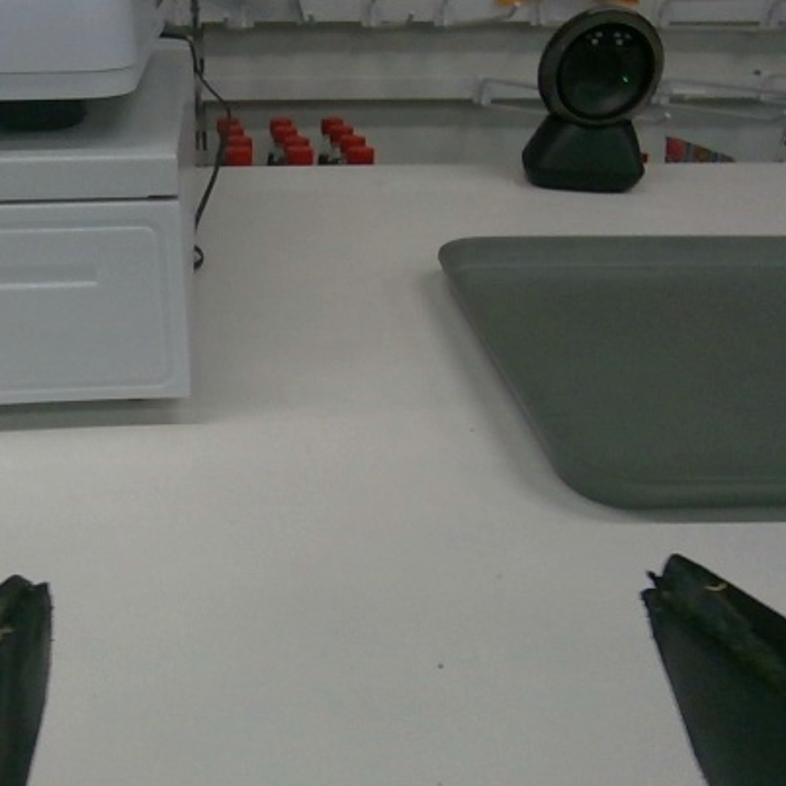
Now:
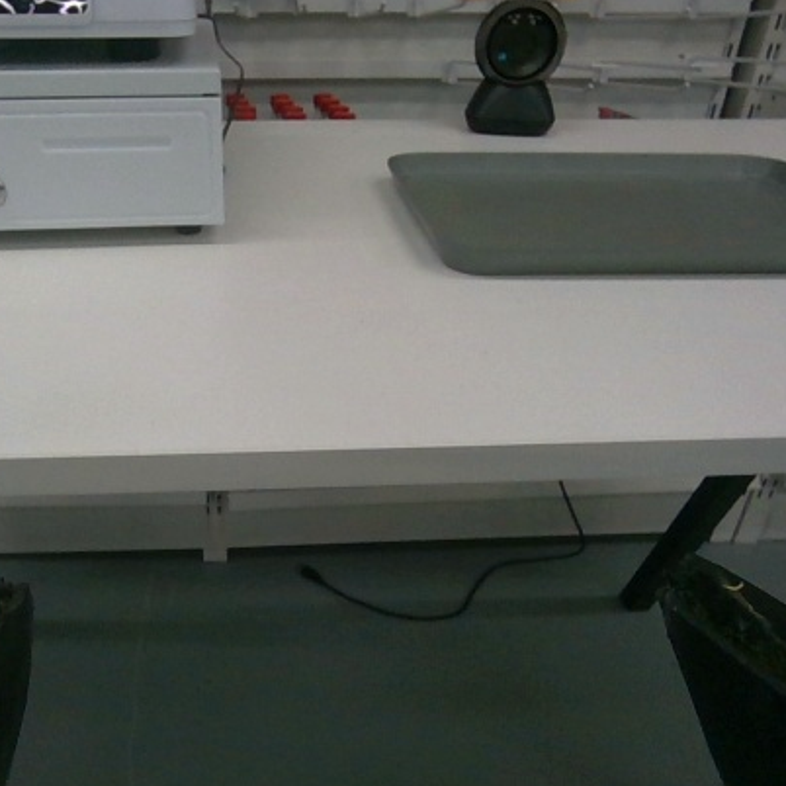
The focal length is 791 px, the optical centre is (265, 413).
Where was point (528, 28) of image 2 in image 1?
[613, 50]
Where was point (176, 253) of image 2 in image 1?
[113, 446]
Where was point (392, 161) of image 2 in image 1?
[444, 250]
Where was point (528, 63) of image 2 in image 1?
[611, 96]
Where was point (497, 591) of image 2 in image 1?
hidden
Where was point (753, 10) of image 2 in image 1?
out of view
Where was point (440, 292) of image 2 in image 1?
[567, 552]
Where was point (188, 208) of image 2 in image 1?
[130, 374]
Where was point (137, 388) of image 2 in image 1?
out of view
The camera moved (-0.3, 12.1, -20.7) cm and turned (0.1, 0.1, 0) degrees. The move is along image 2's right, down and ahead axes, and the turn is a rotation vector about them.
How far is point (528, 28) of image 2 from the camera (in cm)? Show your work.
Match in image 1: (613, 50)
Lens distortion: small
Without the rotation = (613, 50) rotated by (-0.1, -0.1, 0) degrees = (611, 52)
Disparity in x = 611 − 528 = 83 px
Pixels from centre = 611 − 265 = 346 px
Depth = (focal length × move right − pixels from centre × move ahead) ÷ disparity = (791 × (-0.3) − 346 × (-20.7)) ÷ 83 = (-237.3 − (-7162.2)) ÷ 83 = 6924.9 ÷ 83 = 83.4 cm
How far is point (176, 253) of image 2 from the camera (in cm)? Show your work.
Match in image 1: (113, 446)
Lens distortion: small
Without the rotation = (113, 446) rotated by (-0.1, -0.1, 0) degrees = (112, 447)
Disparity in y = 447 − 253 = 194 px
Pixels from centre = 447 − 413 = 34 px
Depth = (focal length × move down − pixels from centre × move ahead) ÷ disparity = (791 × 12.1 − 34 × (-20.7)) ÷ 194 = (9571.1 − (-703.8)) ÷ 194 = 10274.9 ÷ 194 = 53.0 cm
